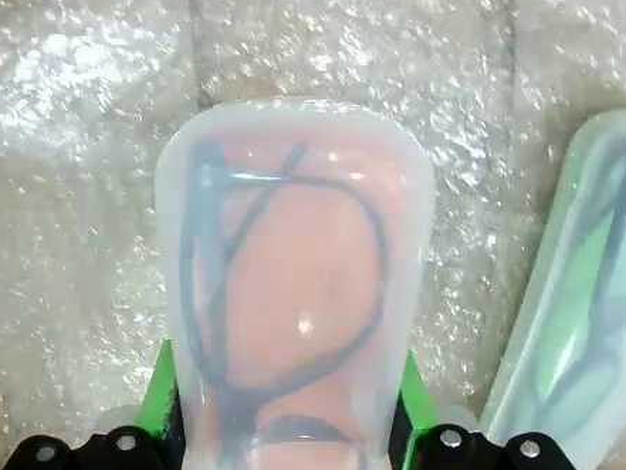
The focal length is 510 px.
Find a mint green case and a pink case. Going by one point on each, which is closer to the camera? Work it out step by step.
Mint green case: pixel (611, 279), depth ≈ 14.6 cm
Pink case: pixel (293, 307), depth ≈ 11.5 cm
Depths: 11.5 < 14.6
Closer: pink case
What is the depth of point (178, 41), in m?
0.137
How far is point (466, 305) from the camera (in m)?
0.180
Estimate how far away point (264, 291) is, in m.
0.114
